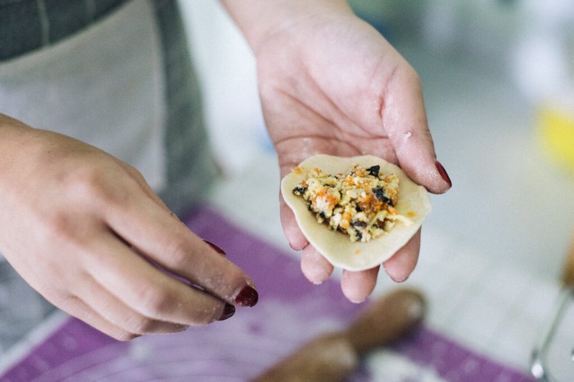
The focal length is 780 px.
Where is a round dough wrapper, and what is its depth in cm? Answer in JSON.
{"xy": [342, 241], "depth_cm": 45.9}
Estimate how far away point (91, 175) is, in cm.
36.4
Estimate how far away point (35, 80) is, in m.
0.512
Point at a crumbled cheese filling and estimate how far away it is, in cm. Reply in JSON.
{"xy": [353, 201], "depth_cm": 46.0}
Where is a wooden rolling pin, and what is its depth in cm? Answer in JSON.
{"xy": [351, 340], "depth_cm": 55.7}
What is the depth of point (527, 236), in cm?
71.6
